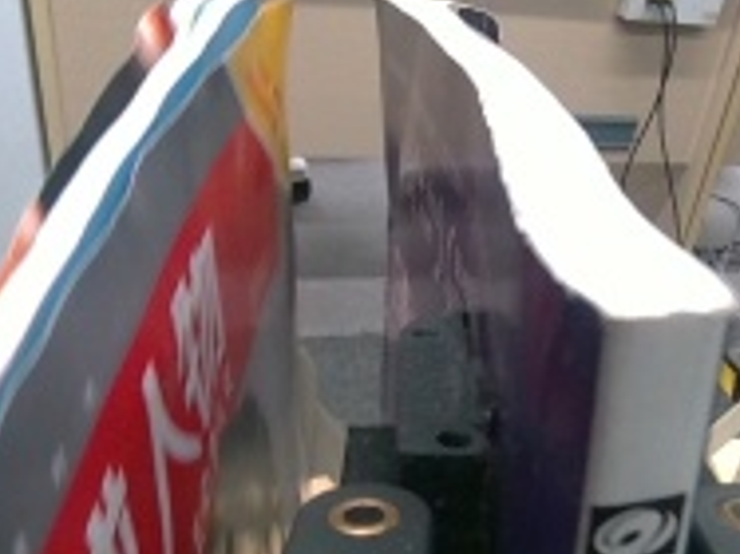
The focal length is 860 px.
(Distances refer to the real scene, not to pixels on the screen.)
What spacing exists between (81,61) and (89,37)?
4.0 cm

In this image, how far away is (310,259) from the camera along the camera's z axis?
186.8cm

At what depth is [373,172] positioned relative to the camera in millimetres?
2245

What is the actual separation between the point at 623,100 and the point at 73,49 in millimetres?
936

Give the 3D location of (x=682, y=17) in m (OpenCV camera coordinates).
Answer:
(0.540, -0.445, 1.478)

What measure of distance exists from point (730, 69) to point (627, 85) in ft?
0.66

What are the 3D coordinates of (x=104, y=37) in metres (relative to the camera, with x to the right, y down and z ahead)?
(-0.398, -0.360, 1.346)

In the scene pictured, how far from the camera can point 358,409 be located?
57.02 inches

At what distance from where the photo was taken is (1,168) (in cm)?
141.8

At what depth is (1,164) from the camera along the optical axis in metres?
1.41

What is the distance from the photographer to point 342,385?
150.2 centimetres

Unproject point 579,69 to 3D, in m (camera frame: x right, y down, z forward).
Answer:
(0.371, -0.363, 1.515)

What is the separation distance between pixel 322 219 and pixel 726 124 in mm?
896

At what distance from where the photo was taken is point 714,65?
155.1 cm

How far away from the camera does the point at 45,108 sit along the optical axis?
138.1cm

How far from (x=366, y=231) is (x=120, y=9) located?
80.9cm

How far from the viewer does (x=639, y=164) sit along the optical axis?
164.8 centimetres
